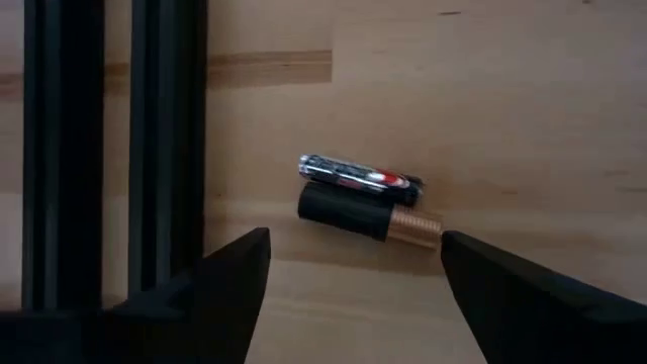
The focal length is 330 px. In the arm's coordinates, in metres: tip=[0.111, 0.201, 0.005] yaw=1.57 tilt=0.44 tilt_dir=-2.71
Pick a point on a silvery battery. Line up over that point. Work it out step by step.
Silvery battery: pixel (359, 177)
Where the gripper would land: (357, 239)
Offset right in the image ≈ 0.001 m
Offset up in the image ≈ 0.022 m
Image right, in the arm's axes = (cos(yaw), sin(yaw)) = (cos(1.57), sin(1.57)) = (0.001, 1.000)
Image up, in the arm's axes = (-sin(yaw), cos(yaw)) = (-1.000, 0.001)
Move = offset right × image right + offset up × image up = 0.001 × (0.001, 1.000) + 0.022 × (-1.000, 0.001) = (-0.022, 0.001) m
Goal = tip + move = (0.111, 0.201) + (-0.022, 0.001) = (0.089, 0.202) m
Distance to move = √((-0.022)² + 0.001²) = 0.022 m
Already lined up (within 0.02 m)? 0.022 ≥ 0.02, so no
